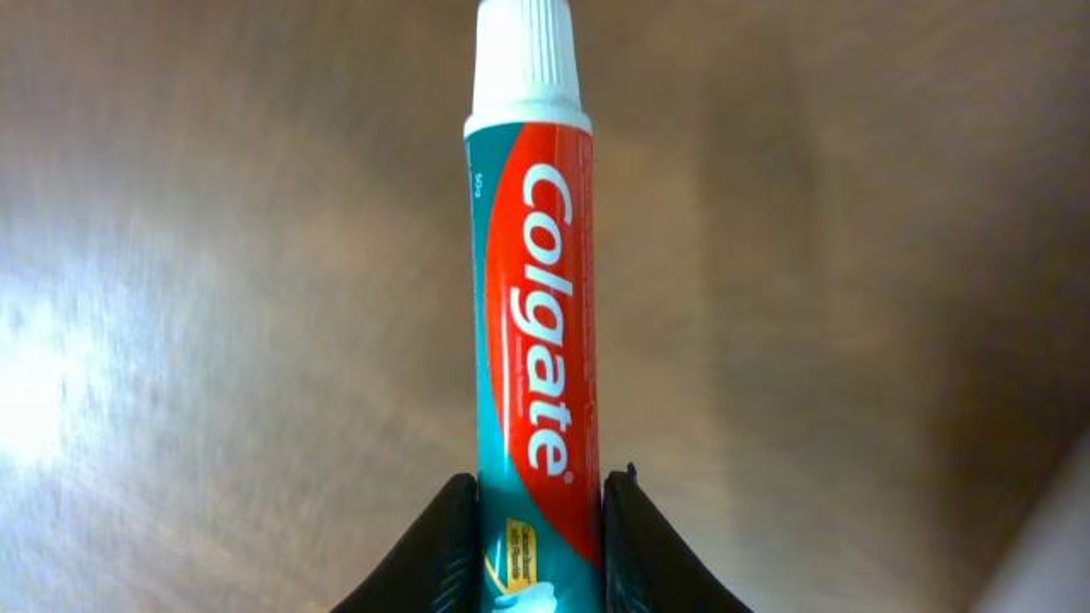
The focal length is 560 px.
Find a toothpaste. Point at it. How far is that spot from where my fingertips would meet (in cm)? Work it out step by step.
Where the fingertips would meet: pixel (541, 503), depth ≈ 9.5 cm
Toothpaste: pixel (528, 126), depth ≈ 8.1 cm
Forward = object depth - fingertip depth = 8.1 - 9.5 = -1.4 cm
Right of the fingertips ≈ -0.2 cm
Down from the fingertips ≈ -6.0 cm
Distance = √(forward² + right² + down²) = √((-1.4)² + (-0.2)² + (-6.0)²) = 6.2 cm
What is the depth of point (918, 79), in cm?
15.1
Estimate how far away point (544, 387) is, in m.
0.08
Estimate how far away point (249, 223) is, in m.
0.16
